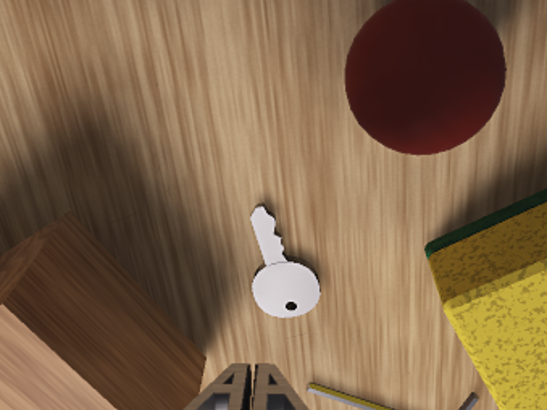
Say the depth of the spot at column 39, row 375. Use meters. No need to be exact.
That's 0.17 metres.
Looking at this photo, what's the depth of the block located at column 50, row 367 (meters)? No need to be exact.
0.16 metres.
Straight-line distance, the block located at column 50, row 367 to the spot at column 444, row 359 (meters)? No need to be exact.
Best guess: 0.14 metres.
What depth does the camera see the ball located at column 425, row 73 at (meters)? No need to be exact.
0.14 metres.
What's the length of the vector from the ball located at column 425, row 73 to the spot at column 504, row 373 (meters)? No need to be exact.
I'd say 0.10 metres.
If I'm looking through this camera, how far away is the spot at column 116, row 0 (meters)? No need to be exact.
I'd estimate 0.17 metres.
How far would I have to move to get from the spot at column 362, row 286 to the spot at column 39, row 375 in a straight line (meters)? No need to be exact.
Straight line: 0.11 metres.
